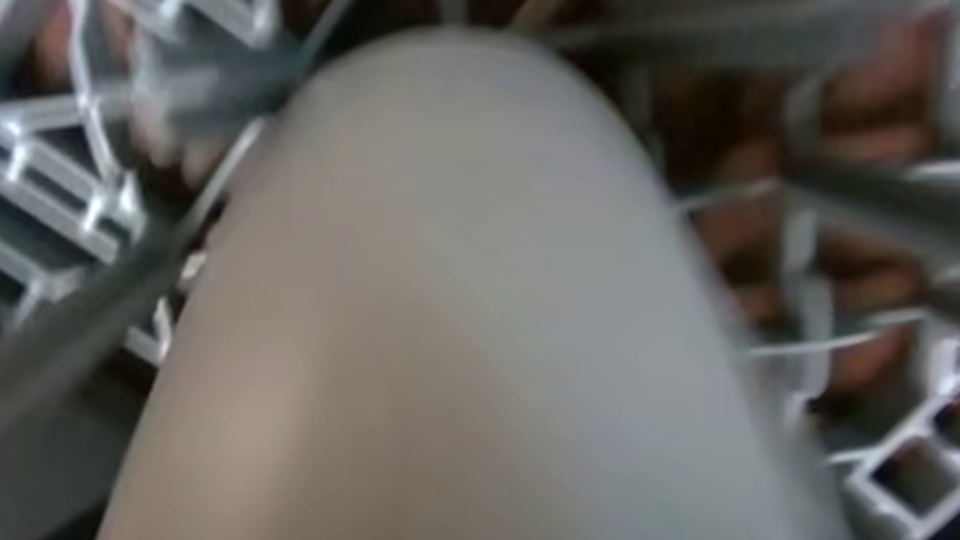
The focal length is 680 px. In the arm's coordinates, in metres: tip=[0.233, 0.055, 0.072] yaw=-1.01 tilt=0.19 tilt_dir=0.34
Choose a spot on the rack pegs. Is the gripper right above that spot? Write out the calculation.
Rack pegs: at (938, 451)
Spot straight below the gripper: (406, 318)
Offset right in the picture ≈ 0.142 m
Offset up in the picture ≈ -0.036 m
Picture right, in the arm's axes = (cos(yaw), sin(yaw)) = (cos(-1.01), sin(-1.01)) = (0.532, -0.847)
Picture up, in the arm's axes = (-sin(yaw), cos(yaw)) = (0.847, 0.532)
Move = offset right × picture right + offset up × picture up = 0.142 × (0.532, -0.847) + (-0.036) × (0.847, 0.532) = (0.045, -0.139) m
Target = tip + move = (0.233, 0.055) + (0.045, -0.139) = (0.278, -0.084) m
Distance to move = √(0.045² + (-0.139)²) = 0.146 m
Lined up (within 0.02 m)? 0.146 ≥ 0.02, so no
